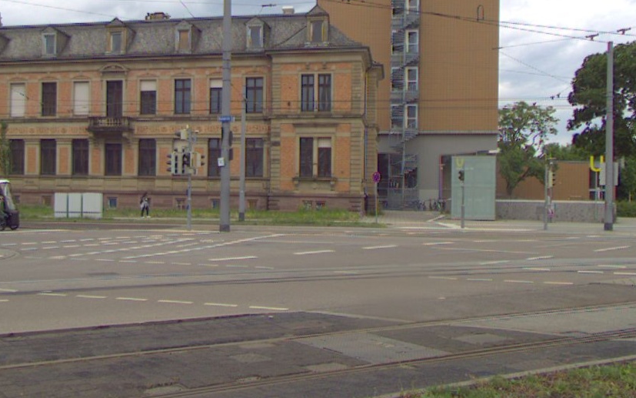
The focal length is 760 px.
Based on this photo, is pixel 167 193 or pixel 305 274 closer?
pixel 305 274

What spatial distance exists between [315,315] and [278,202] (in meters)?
42.5

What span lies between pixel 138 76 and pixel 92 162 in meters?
6.88

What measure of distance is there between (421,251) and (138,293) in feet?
34.9

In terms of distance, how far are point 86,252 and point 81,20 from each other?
4320cm

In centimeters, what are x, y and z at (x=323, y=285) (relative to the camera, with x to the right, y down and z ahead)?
(5, 133, 1228)

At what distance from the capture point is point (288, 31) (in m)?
52.6

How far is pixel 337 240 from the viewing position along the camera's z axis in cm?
2237

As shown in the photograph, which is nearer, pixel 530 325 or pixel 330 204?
pixel 530 325

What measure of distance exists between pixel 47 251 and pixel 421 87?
6373 centimetres

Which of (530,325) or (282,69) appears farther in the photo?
(282,69)

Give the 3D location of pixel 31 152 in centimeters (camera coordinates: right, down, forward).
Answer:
(-2150, -334, 5429)

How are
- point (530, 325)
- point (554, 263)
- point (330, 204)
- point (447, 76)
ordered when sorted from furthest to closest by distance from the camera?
point (447, 76), point (330, 204), point (554, 263), point (530, 325)

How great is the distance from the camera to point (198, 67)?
52991mm

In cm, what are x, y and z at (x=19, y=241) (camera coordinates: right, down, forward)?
(-902, 124, 2195)

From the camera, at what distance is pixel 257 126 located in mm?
52583

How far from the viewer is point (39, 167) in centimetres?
5437

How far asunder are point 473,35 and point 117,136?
39.8m

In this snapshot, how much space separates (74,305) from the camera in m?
9.26

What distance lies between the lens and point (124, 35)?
54.6 meters

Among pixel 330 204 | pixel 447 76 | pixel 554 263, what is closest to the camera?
pixel 554 263

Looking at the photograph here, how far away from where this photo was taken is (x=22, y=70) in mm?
54196

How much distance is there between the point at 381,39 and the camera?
258ft
